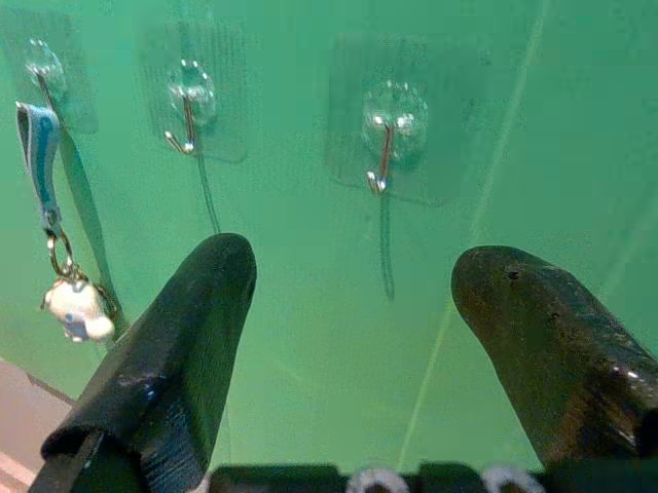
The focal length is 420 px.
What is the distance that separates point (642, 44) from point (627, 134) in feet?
0.073

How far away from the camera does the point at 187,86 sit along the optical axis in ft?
0.541

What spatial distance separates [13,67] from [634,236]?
268 mm

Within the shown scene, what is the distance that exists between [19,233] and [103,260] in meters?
0.073

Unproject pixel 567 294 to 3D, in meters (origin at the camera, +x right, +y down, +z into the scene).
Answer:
(0.042, 0.010, 0.071)

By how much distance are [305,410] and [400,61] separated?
0.586 feet

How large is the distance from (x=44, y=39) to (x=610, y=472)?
0.240 meters

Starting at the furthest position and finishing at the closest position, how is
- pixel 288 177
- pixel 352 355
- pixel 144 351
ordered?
pixel 352 355, pixel 288 177, pixel 144 351

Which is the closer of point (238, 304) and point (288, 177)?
point (238, 304)

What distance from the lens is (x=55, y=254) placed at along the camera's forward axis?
0.245 metres

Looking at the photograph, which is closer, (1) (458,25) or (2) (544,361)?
(2) (544,361)

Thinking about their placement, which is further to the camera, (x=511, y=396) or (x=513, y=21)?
(x=513, y=21)

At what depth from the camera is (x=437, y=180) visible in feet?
0.458

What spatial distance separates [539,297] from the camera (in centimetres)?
7.2

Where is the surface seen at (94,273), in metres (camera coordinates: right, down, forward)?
(-0.142, 0.021, 0.250)

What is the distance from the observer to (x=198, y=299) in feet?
0.230

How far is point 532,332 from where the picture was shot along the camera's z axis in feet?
0.241

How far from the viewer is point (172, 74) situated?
165 millimetres

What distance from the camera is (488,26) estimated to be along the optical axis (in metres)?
0.114

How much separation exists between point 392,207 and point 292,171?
0.139 ft

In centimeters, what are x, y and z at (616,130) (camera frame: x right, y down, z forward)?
(8.0, -3.0, 11.2)

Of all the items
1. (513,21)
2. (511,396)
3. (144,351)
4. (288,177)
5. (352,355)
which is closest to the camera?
(144,351)

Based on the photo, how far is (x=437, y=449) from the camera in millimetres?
193
